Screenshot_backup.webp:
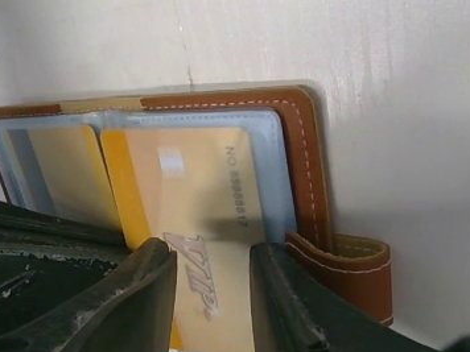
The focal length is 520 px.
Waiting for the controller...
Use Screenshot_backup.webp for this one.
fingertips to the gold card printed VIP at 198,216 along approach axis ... 0.013 m.
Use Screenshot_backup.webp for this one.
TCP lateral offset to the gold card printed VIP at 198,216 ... Left: 0.004 m.
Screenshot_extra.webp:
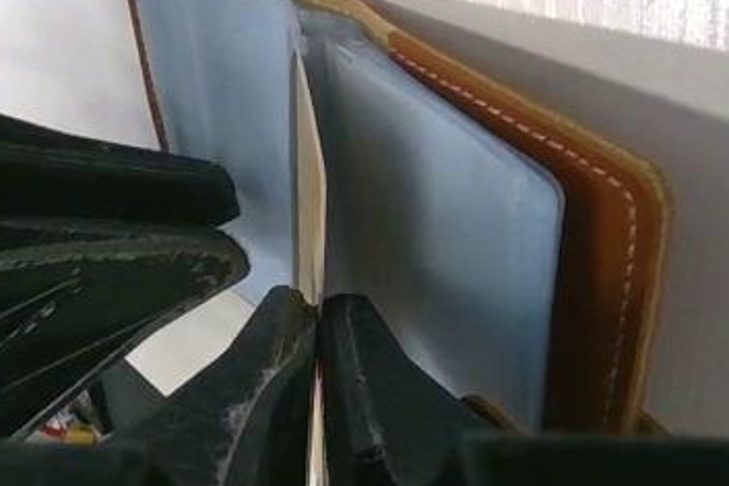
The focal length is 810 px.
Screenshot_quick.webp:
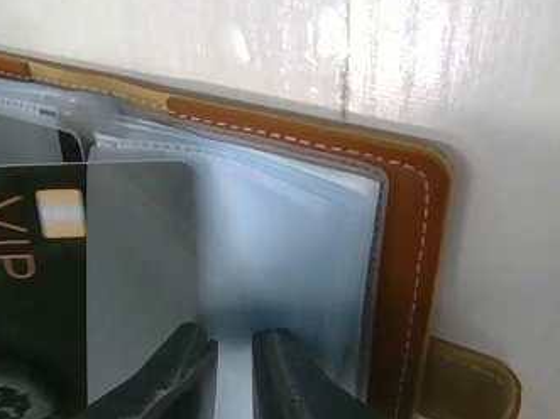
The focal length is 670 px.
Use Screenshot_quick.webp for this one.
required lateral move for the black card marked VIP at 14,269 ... Left.
